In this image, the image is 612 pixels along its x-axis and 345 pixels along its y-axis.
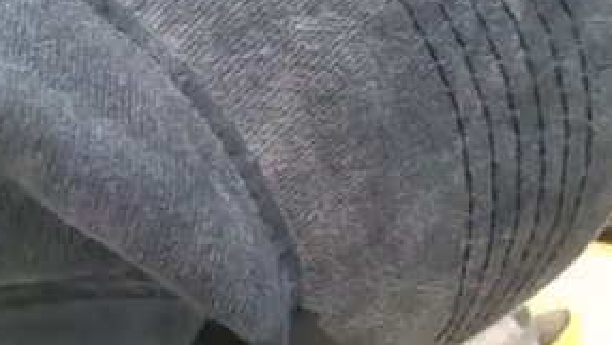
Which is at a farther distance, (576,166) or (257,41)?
(576,166)

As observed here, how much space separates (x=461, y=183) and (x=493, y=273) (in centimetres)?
2.1

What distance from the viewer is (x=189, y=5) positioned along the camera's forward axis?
0.096 metres

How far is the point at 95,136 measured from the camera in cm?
8.3

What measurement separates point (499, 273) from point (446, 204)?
0.073ft

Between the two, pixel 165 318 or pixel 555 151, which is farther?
pixel 555 151

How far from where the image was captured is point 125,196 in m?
0.083

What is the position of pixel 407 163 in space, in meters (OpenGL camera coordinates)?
(0.015, 0.001, -0.114)

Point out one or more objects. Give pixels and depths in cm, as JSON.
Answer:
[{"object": "stitched brim", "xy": [459, 31], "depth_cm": 11.6}]

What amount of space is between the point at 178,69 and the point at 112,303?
0.038 meters

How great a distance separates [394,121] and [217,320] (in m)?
0.043

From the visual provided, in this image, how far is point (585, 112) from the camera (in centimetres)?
13.1

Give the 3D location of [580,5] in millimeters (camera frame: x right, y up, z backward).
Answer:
(45, 28, -126)

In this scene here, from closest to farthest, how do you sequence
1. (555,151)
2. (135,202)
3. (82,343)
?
1. (135,202)
2. (82,343)
3. (555,151)

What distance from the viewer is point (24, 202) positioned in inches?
3.50

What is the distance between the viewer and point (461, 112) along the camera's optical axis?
0.388 feet

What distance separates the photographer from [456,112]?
11.8cm

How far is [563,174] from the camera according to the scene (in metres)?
0.133
